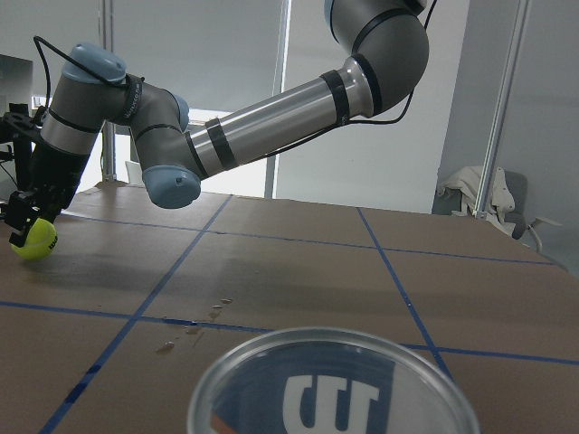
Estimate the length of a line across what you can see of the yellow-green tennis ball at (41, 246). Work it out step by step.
Physical size ≈ 4.5 cm
Opposite edges: (29, 233), (49, 254)
Size in pixels = √((49 - 29)² + (254 - 233)²) = 29 px
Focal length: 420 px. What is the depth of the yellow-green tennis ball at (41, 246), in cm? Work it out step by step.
Depth = focal length · physical size / size in pixels = 420 · 4.5 / 29 = 65.2 cm
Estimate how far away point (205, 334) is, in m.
0.538
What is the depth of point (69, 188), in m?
0.649
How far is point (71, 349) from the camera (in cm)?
47.9
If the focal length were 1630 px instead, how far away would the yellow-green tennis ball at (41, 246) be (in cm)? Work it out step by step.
Depth = focal length · physical size / size in pixels = 1630 · 4.5 / 29 = 252.9 cm
